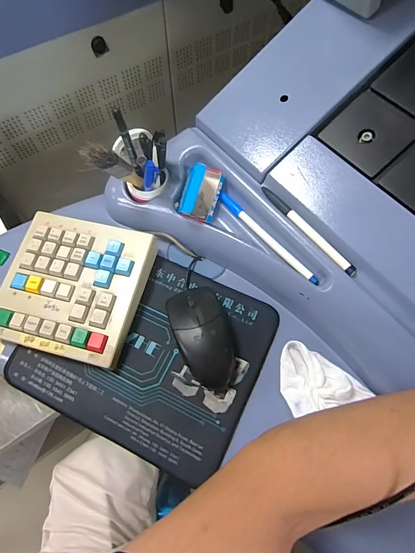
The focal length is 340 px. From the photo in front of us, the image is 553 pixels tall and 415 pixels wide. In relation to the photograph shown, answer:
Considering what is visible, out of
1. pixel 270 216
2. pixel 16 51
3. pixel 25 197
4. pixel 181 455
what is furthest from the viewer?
pixel 25 197

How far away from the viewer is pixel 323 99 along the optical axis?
36.9 centimetres

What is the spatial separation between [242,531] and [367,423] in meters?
0.108

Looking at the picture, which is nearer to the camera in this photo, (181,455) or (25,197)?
(181,455)

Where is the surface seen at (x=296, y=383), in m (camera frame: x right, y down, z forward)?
(0.092, 0.111, 0.352)

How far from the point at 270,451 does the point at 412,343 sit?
177 mm

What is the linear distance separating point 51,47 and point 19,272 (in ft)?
1.681

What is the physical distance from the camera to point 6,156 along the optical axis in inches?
30.29

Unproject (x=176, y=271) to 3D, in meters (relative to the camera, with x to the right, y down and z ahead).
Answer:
(-0.038, -0.006, 0.413)

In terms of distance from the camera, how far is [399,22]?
1.177ft

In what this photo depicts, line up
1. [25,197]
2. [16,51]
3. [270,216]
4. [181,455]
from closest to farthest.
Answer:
[181,455] → [270,216] → [16,51] → [25,197]

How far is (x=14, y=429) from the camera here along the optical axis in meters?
0.449

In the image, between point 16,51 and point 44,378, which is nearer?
point 44,378

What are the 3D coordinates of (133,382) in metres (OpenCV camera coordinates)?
(-0.079, 0.113, 0.360)

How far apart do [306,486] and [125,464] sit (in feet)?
1.297

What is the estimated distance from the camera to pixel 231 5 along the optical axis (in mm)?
785

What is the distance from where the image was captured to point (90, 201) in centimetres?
46.4

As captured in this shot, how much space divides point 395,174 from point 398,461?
0.853 ft

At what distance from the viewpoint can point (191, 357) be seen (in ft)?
1.155

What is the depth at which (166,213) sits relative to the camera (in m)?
0.401

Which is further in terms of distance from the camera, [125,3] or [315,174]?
[125,3]

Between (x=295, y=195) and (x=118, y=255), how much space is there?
209 millimetres

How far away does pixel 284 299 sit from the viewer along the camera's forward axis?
0.381m
